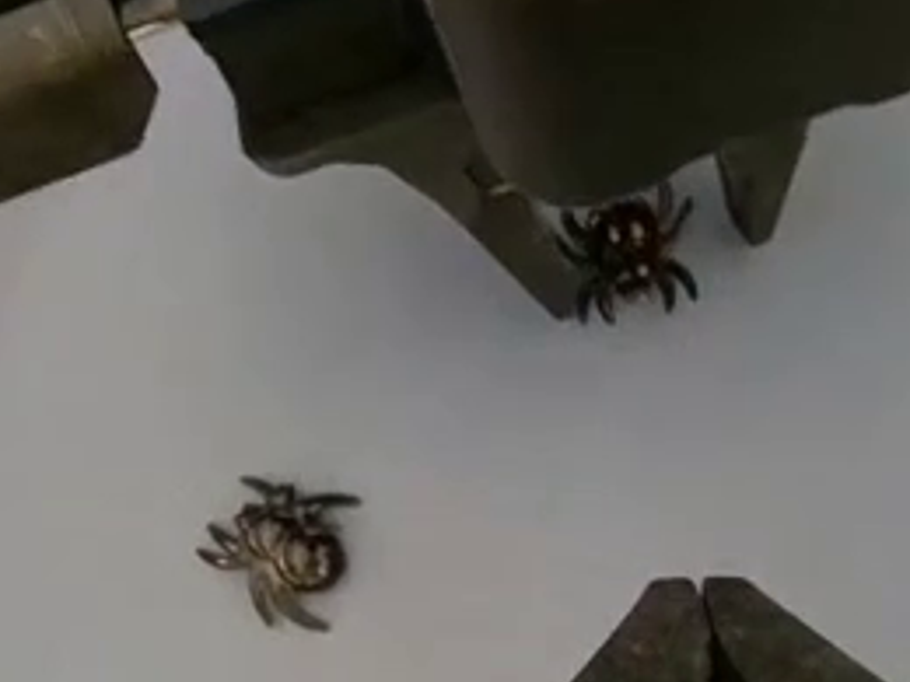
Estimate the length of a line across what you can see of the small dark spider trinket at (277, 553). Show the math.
Actual span ≈ 2.7 cm
Edge pixels: (210, 541), (344, 566)
Span in pixels = √((344 − 210)² + (566 − 541)²) = 136 px
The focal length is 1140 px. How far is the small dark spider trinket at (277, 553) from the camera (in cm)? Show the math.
Depth = focal length × actual span ÷ span in pixels = 1140 × 2.7 ÷ 136 = 22.6 cm
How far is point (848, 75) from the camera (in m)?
0.103
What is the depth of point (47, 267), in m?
0.232
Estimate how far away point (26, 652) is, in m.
0.213
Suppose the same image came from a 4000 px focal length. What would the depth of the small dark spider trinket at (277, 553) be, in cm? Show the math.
Depth = focal length × actual span ÷ span in pixels = 4000 × 2.7 ÷ 136 = 79.4 cm
